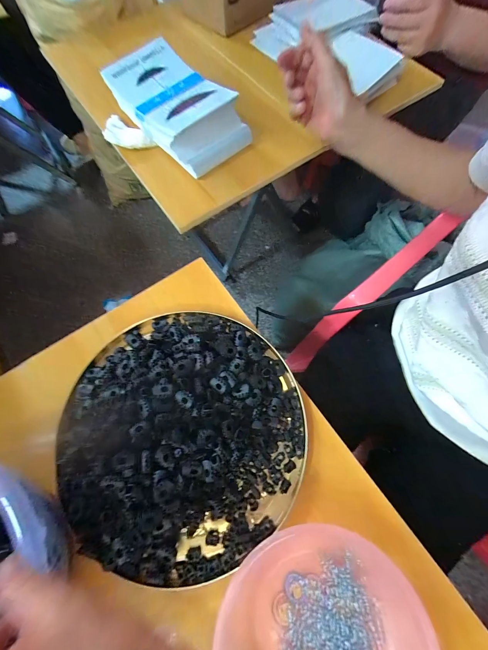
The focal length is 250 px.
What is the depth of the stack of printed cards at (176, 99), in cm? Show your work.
Opposite edges: (130, 53), (233, 156)
Actual size ≈ 22.8 cm
Size in pixels = √((233 − 130)² + (156 − 53)²) = 146 px
Depth = focal length × actual size / size in pixels = 250 × 22.8 / 146 = 39.0 cm
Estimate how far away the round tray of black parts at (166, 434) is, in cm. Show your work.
Opposite edges: (181, 312), (181, 588)
Actual size ≈ 32.1 cm
Size in pixels = 588 − 312 = 276 px
Depth = focal length × actual size / size in pixels = 250 × 32.1 / 276 = 29.1 cm
